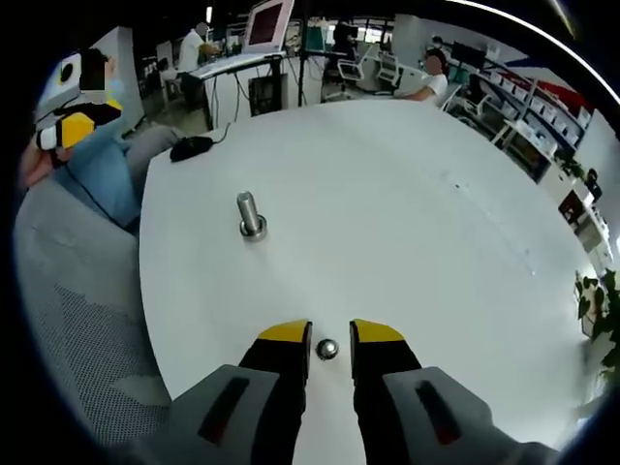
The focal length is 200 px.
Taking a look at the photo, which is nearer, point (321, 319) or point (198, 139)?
point (321, 319)

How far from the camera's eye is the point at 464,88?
8.203 feet

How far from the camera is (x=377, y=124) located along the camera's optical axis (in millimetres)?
512

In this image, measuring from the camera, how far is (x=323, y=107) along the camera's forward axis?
56.9 cm

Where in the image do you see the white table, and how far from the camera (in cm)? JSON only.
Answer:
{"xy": [407, 194], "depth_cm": 33.5}

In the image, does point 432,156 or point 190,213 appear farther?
point 432,156

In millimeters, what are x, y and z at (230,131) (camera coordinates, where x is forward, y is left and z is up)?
(449, 244, 261)

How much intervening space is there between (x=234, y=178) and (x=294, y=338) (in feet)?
1.03

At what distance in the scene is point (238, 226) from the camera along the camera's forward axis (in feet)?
0.89

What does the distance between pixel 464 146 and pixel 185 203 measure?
782 millimetres

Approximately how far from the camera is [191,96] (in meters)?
2.51

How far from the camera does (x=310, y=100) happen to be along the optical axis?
1950 millimetres

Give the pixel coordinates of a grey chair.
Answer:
(68, 291)

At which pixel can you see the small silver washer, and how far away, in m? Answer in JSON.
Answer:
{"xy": [326, 349], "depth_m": 0.136}

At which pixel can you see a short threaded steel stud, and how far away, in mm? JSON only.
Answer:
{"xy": [250, 214], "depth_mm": 226}

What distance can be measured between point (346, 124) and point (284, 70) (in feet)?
5.62

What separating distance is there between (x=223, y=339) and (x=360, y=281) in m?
0.17

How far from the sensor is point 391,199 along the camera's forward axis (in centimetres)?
32.3

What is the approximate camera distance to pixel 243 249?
0.815 ft

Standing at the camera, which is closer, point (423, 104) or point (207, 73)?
point (207, 73)

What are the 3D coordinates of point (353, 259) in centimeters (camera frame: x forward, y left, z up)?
(25.1, -3.7, -3.5)
